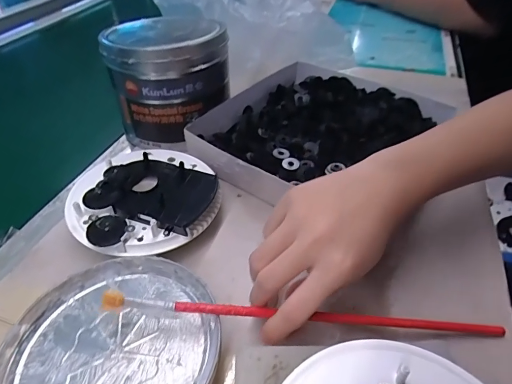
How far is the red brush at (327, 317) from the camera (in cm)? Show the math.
Edges: (103, 297), (503, 327)
Physical size parallel to the image plane ≈ 25.4 cm
Size in the image = √((503 - 103)² + (327 - 297)²) = 401 px
Focal length ≈ 360 px
Depth = focal length · physical size / size in the image = 360 · 25.4 / 401 = 22.8 cm
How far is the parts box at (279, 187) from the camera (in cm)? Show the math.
Edges: (185, 137), (455, 108)
Physical size parallel to the image plane ≈ 28.9 cm
Size in the image = √((455 - 185)² + (137 - 108)²) = 272 px
Depth = focal length · physical size / size in the image = 360 · 28.9 / 272 = 38.2 cm
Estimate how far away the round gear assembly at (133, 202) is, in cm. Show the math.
Edges: (65, 202), (221, 202)
Physical size parallel to the image plane ≈ 13.3 cm
Size in the image = 221 - 65 = 156 px
Depth = focal length · physical size / size in the image = 360 · 13.3 / 156 = 30.7 cm
